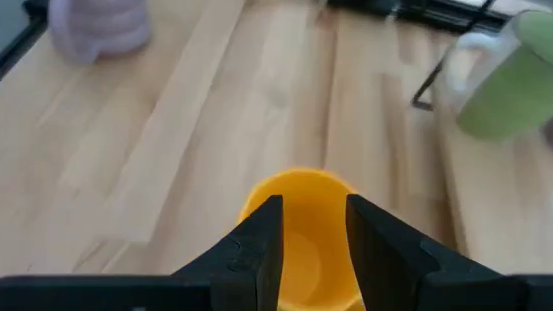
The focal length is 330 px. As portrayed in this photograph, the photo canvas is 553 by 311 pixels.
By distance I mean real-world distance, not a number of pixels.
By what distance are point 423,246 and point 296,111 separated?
31.2cm

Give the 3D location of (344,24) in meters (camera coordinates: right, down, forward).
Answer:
(0.102, -0.196, 0.475)

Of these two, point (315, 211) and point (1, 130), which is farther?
point (1, 130)

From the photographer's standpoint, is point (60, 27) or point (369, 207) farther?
point (60, 27)

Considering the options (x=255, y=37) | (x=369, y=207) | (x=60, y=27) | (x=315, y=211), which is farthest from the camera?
(x=255, y=37)

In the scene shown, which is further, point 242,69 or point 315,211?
point 242,69

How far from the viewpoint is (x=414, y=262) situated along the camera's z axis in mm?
62

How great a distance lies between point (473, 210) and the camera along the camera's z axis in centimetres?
28.4

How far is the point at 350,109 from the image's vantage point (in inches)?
15.24

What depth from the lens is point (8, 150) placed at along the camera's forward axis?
29.3 cm

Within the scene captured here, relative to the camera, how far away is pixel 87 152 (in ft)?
1.00

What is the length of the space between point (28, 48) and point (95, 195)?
204 millimetres

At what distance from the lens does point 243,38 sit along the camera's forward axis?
0.42 meters

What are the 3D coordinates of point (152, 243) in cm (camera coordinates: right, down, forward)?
(-10.3, 7.3, 27.2)

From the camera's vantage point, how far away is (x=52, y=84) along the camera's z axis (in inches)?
13.28

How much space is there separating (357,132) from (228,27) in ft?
0.72

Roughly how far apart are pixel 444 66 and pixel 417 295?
317 mm

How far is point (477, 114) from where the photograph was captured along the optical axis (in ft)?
1.01

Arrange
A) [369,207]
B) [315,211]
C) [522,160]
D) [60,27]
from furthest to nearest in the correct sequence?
[522,160]
[60,27]
[315,211]
[369,207]

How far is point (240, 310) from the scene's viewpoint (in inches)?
1.88

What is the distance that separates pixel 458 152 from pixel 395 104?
4.43 inches

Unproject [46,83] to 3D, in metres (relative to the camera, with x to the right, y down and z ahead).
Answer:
(-0.236, -0.074, 0.337)

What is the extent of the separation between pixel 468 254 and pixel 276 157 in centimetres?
19.3
